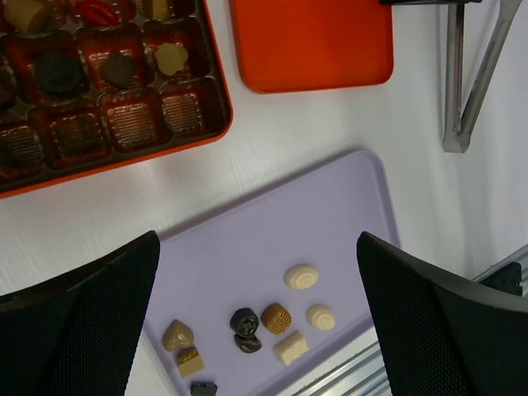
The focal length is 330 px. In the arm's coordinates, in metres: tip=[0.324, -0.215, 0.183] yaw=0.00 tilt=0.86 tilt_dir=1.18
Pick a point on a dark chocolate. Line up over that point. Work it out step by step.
Dark chocolate: pixel (118, 70)
Spot straight below the gripper: (185, 202)
Gap right in the picture ≈ -0.054 m
Gap up in the picture ≈ 0.105 m
Picture right, in the arm's axes = (cos(yaw), sin(yaw)) = (cos(0.00), sin(0.00)) = (1.000, 0.000)
Picture up, in the arm's axes = (-sin(yaw), cos(yaw)) = (0.000, 1.000)
Move = gap right × picture right + gap up × picture up = -0.054 × (1.000, 0.000) + 0.105 × (0.000, 1.000) = (-0.054, 0.105) m
Target = tip + move = (0.324, -0.215) + (-0.054, 0.105) = (0.270, -0.110) m
Length of the move = √((-0.054)² + 0.105²) = 0.118 m
Lined up to begin with (within 0.02 m)? 0.118 ≥ 0.02, so no
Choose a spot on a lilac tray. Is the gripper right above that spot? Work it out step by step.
Lilac tray: pixel (224, 266)
Spot straight below the gripper: (185, 202)
Gap right in the picture ≈ 0.037 m
Gap up in the picture ≈ -0.065 m
Picture right, in the arm's axes = (cos(yaw), sin(yaw)) = (cos(0.00), sin(0.00)) = (1.000, 0.000)
Picture up, in the arm's axes = (-sin(yaw), cos(yaw)) = (0.000, 1.000)
Move = gap right × picture right + gap up × picture up = 0.037 × (1.000, 0.000) + (-0.065) × (0.000, 1.000) = (0.037, -0.065) m
Target = tip + move = (0.324, -0.215) + (0.037, -0.065) = (0.361, -0.280) m
Length of the move = √(0.037² + (-0.065)²) = 0.075 m
Lined up (within 0.02 m)? 0.075 ≥ 0.02, so no
